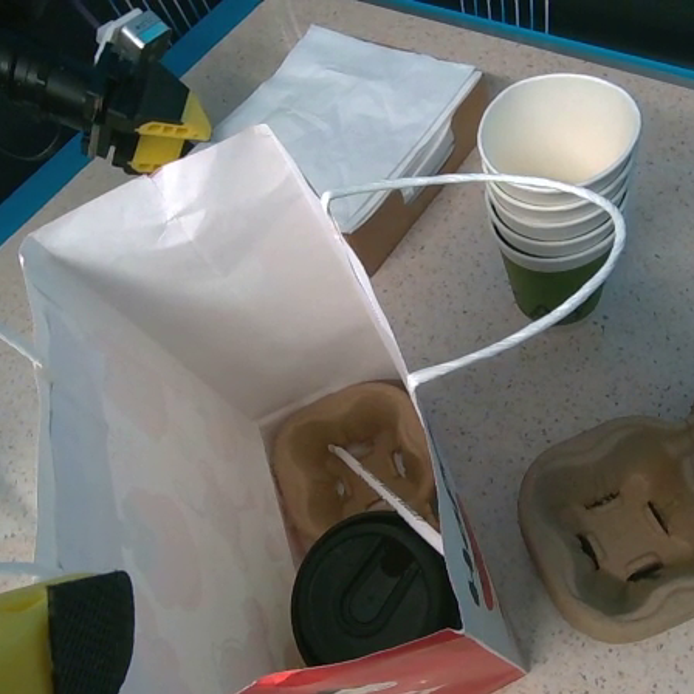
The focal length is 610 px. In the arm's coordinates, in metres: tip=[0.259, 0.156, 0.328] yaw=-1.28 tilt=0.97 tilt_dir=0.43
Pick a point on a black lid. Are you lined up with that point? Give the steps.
Black lid: at (375, 586)
Where the gripper would land, going straight down: (469, 640)
Gap right in the image: about -0.060 m
Gap up in the image: about 0.038 m
Image right, in the arm's axes = (cos(yaw), sin(yaw)) = (cos(-1.28), sin(-1.28)) = (0.287, -0.958)
Image up, in the arm's axes = (-sin(yaw), cos(yaw)) = (0.958, 0.287)
Move = gap right * image right + gap up * image up = -0.060 * (0.287, -0.958) + 0.038 * (0.958, 0.287) = (0.019, 0.068) m
Target = tip + move = (0.259, 0.156) + (0.019, 0.068) = (0.278, 0.224) m
Distance to move = sqrt(0.019^2 + 0.068^2) = 0.071 m
Lined up (within 0.02 m)? 0.071 >= 0.02, so no
